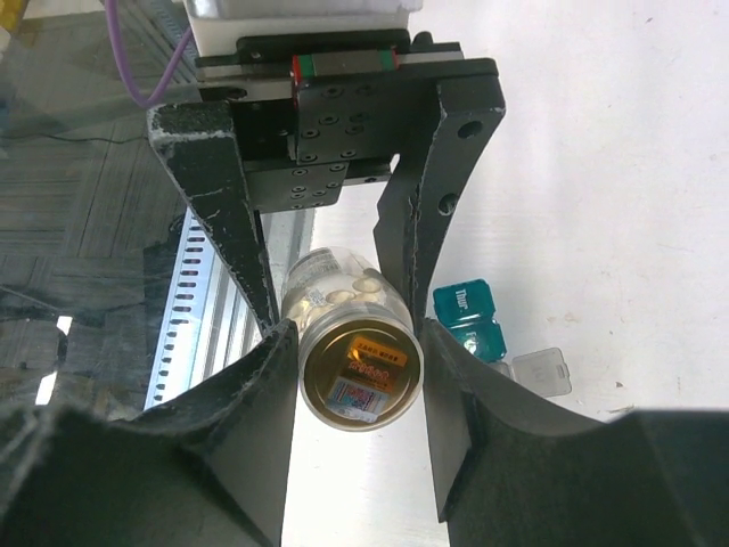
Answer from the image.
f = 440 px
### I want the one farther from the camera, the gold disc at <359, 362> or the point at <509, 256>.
The farther one is the point at <509, 256>.

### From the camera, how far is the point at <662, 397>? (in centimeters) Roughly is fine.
Somewhere near 29 centimeters.

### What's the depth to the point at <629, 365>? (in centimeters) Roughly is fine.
Close to 30 centimeters.

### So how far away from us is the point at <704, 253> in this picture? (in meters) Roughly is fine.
About 0.31 meters.

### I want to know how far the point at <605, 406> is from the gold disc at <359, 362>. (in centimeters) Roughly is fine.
Best guess: 24 centimeters.

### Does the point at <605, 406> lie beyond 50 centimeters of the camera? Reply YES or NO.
NO

